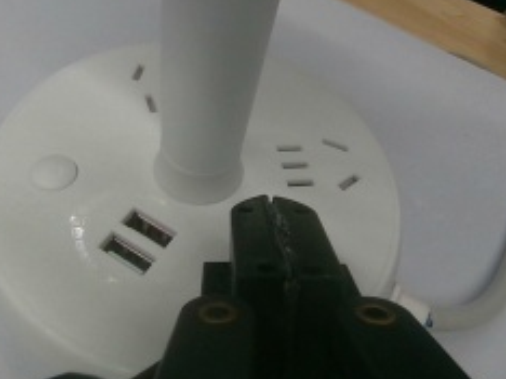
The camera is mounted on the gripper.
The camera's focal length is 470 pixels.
<question>The round button — how wide is it in reality? Give it in centimetres. No need to be exact.</question>
<answer>1 centimeter</answer>
<question>Depth to the stem, please.
1) 4 centimeters
2) 9 centimeters</question>
<answer>2) 9 centimeters</answer>
<question>How far does the round button lie from the point of view of this shot?
1) 23 centimeters
2) 12 centimeters
3) 44 centimeters</question>
<answer>2) 12 centimeters</answer>
